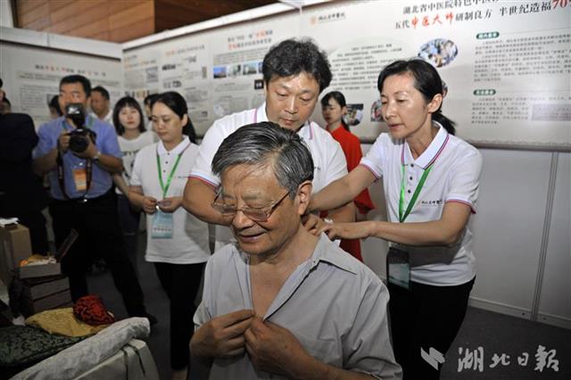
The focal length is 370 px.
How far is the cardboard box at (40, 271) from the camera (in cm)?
135.4
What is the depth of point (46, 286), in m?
1.313
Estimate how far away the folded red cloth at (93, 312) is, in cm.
115.9
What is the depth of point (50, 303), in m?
1.304
